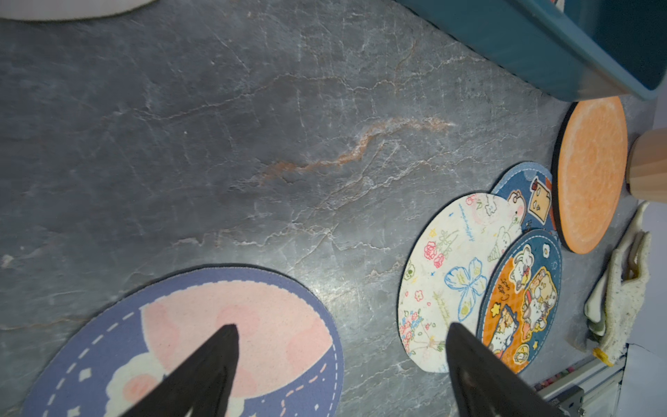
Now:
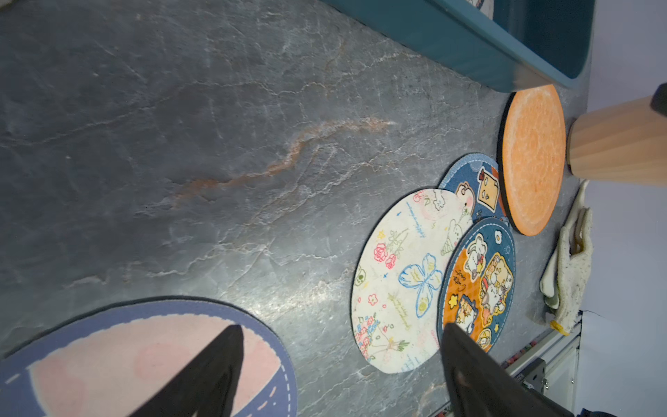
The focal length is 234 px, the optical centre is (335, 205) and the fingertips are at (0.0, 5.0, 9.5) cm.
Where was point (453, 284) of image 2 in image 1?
[497, 292]
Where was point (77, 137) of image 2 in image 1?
[194, 116]
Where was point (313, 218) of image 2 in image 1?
[372, 209]
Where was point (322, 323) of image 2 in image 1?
[371, 311]
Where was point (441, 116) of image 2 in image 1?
[499, 122]
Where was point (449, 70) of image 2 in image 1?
[511, 75]
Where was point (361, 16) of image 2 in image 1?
[437, 17]
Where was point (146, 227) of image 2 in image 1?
[236, 200]
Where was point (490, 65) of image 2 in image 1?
[556, 70]
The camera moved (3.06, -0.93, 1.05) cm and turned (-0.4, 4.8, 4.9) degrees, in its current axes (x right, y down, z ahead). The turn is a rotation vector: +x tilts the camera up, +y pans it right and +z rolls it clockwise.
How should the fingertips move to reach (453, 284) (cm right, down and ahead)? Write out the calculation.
Same point in image 1: (497, 292)
Lens distortion: small
With the camera's turn undone = (497, 292) rotated by (0.4, -4.8, -4.9) degrees = (475, 273)
Disparity in x = 475 - 453 = 22 px
Pixels from centre = 475 - 335 = 140 px
Depth = (focal length * move right - pixels from centre * move ahead) / disparity = (234 * 3.06 - 140 * 1.05) / 22 = (716.04 - 147) / 22 = 569.04 / 22 = 25.9 cm
Right of the camera ~ 13.1 cm
Down from the camera ~ 8.2 cm
Offset = (right, down, depth) - fingertips = (13.1, 8.2, 25.9) - (0.0, 5.0, 9.5) = (13.1, 3.2, 16.4) cm
Would the fingertips close on that exact spot? no
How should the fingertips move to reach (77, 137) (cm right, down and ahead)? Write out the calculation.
Same point in image 1: (194, 116)
Lens distortion: small
With the camera's turn undone = (194, 116) rotated by (0.4, -4.8, -4.9) degrees = (158, 123)
Disparity in x = 158 - 77 = 81 px
Pixels from centre = 158 - 335 = -177 px
Depth = (focal length * move right - pixels from centre * move ahead) / disparity = (234 * 3.06 - (-177) * 1.05) / 81 = (716.04 - (-185.85)) / 81 = 901.89 / 81 = 11.1 cm
Right of the camera ~ -12.3 cm
Down from the camera ~ -3.0 cm
Offset = (right, down, depth) - fingertips = (-12.3, -3.0, 11.1) - (0.0, 5.0, 9.5) = (-12.3, -8.0, 1.6) cm
Would the fingertips close on that exact spot? no
